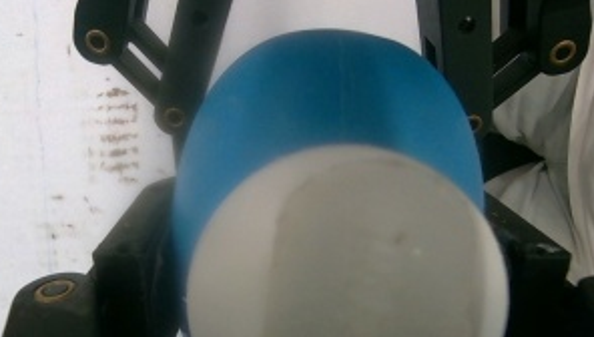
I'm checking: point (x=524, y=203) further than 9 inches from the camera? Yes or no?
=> yes
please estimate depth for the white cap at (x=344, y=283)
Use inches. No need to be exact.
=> 2
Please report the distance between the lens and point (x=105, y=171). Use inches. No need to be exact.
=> 13
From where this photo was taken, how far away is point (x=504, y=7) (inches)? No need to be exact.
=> 4
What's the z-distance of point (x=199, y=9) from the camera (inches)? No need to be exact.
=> 3
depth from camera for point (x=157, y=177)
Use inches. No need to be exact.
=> 13
